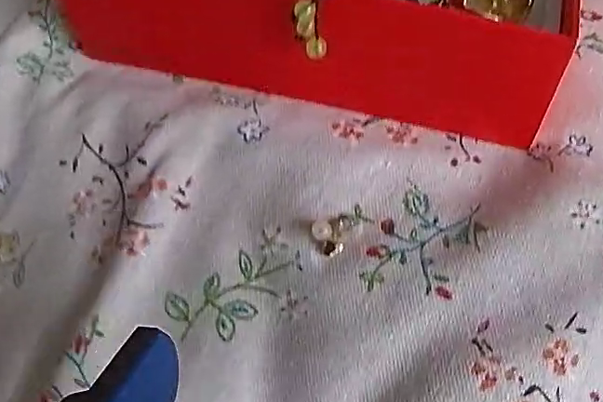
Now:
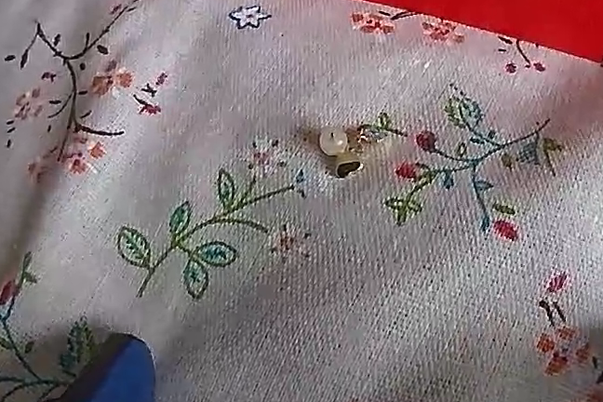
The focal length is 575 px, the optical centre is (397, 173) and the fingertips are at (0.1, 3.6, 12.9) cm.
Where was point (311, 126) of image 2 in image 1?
[304, 217]
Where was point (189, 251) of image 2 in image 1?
[219, 307]
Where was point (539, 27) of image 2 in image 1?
[477, 126]
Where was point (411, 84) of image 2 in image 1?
[377, 181]
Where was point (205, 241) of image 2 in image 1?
[231, 300]
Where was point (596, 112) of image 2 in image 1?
[516, 198]
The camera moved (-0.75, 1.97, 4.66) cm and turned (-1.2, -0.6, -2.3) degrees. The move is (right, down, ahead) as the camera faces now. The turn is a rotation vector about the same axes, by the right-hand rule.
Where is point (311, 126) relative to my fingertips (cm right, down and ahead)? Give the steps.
In image 1: (304, 217)
Lens distortion: small
Without the rotation = (304, 217) rotated by (1.2, 0.6, 2.3) degrees = (309, 201)
Shift in y = 201 - 126 = 75 px
Pixels from centre = 201 - 173 = 28 px
Depth = (focal length × move down - pixels from centre × move ahead) / shift = (575 × 1.97 - 28 × 4.66) / 75 = (1132.75 - 130.48) / 75 = 1002.27 / 75 = 13.4 cm
Right of the camera = (x - centre x) × depth / focal length = (311 - 397) × 13.4 / 575 = -2.0 cm
Down from the camera = (y - centre y) × depth / focal length = (126 - 173) × 13.4 / 575 = -1.1 cm
Offset = (right, down, depth) - fingertips = (-2.0, -1.1, 13.4) - (0.1, 3.6, 12.9) = (-2.1, -4.7, 0.5) cm
Between the fingers? no
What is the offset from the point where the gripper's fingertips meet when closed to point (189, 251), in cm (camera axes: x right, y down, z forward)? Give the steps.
In image 1: (219, 307)
Lens distortion: too large to triangulate
Estimated depth ≈ 11.1 cm
Right of the camera ≈ -4.2 cm
Down from the camera ≈ 1.6 cm
Offset = (right, down, depth) - fingertips = (-4.2, 1.6, 11.1) - (0.1, 3.6, 12.9) = (-4.3, -2.0, -1.8) cm
Between the fingers? no
